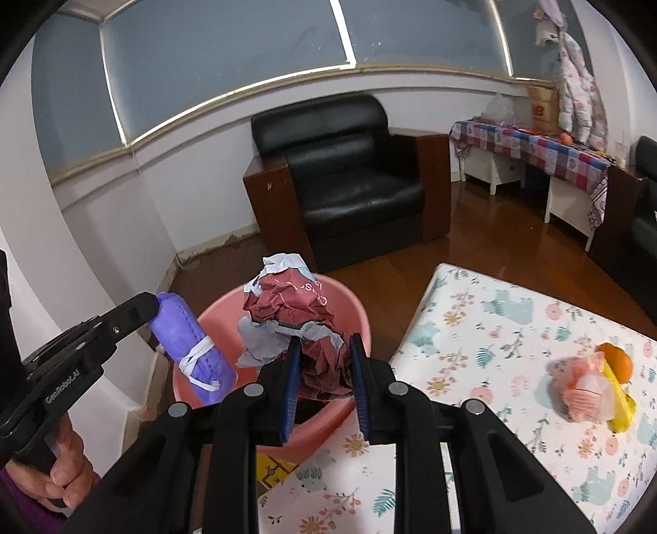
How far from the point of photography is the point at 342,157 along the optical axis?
1270 mm

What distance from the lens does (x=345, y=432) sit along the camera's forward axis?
18.3 centimetres

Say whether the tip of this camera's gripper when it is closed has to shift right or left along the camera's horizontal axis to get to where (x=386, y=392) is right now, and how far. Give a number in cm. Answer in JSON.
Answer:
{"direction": "right", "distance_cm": 1.8}

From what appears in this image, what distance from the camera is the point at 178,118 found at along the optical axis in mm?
1130

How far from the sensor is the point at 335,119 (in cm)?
123.5

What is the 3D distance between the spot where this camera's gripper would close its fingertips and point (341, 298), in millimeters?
150

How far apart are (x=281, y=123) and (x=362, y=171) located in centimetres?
54.3

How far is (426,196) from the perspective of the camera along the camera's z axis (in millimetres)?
1038

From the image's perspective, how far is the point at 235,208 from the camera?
1617mm

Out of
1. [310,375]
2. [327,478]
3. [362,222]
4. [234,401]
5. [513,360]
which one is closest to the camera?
[234,401]

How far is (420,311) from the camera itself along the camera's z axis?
0.271 m

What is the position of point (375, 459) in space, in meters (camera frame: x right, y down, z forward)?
(0.039, 0.147, 0.165)

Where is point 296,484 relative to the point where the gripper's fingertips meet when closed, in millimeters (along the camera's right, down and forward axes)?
(-26, 128, 22)

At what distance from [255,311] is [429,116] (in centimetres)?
196.8

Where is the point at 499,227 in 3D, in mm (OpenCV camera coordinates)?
(992, -297, 1188)

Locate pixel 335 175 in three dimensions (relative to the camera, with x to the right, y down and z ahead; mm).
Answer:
(46, -552, 1269)

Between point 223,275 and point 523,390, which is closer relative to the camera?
point 523,390

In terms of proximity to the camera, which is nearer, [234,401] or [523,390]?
[234,401]

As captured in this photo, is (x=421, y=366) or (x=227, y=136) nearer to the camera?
(x=421, y=366)

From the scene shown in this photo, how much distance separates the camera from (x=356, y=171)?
1.250 metres

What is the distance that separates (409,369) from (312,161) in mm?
1267

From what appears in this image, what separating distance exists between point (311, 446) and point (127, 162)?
177.5 centimetres

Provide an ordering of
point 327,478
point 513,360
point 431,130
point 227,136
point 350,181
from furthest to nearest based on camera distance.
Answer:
point 431,130 → point 227,136 → point 350,181 → point 513,360 → point 327,478

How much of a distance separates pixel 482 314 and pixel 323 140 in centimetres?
132.8

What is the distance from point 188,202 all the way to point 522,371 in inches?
73.05

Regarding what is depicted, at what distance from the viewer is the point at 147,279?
1245mm

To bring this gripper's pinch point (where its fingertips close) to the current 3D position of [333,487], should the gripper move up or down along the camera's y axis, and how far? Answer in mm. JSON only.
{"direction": "down", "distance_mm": 129}
